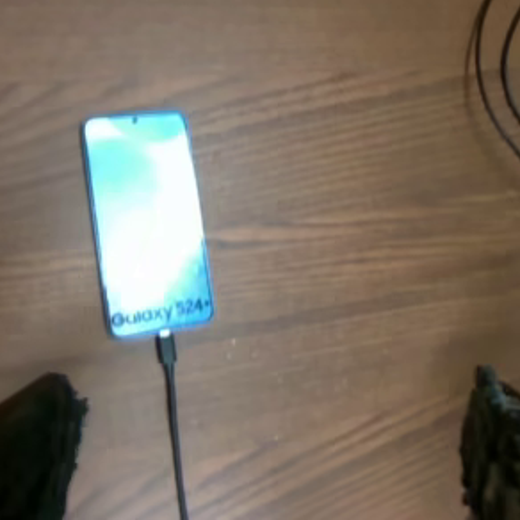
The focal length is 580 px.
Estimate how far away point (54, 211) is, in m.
0.400
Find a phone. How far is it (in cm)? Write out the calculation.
Pixel: (154, 264)
Opposite edges: (133, 114), (162, 329)
Size in the image = sqrt((162 - 133)**2 + (329 - 114)**2) = 217 px
Actual size ~ 15.5 cm
Distance from the camera = focal length * actual size / size in the image = 580 * 15.5 / 217 = 41.4 cm
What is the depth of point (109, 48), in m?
0.427
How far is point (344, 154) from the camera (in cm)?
48.4
